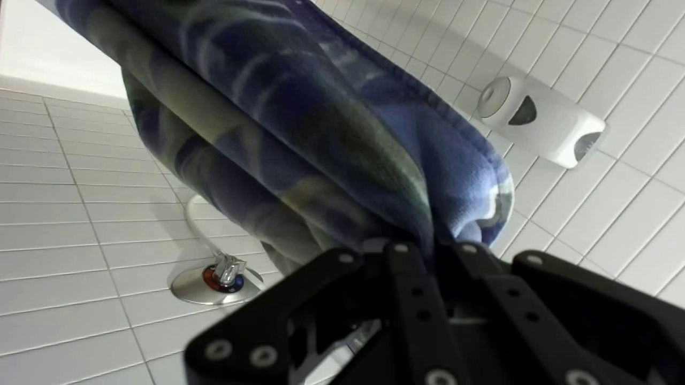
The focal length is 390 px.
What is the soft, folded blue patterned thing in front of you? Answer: A cloth, perhaps a towel.
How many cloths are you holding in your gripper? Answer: You can see one cloth in my gripper.
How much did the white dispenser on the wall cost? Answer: I can't tell its price from the photo.
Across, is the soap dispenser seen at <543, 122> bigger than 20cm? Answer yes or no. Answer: no
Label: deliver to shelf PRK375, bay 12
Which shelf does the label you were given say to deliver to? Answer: Shelf PRK375.
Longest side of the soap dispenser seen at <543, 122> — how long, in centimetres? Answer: 28.1
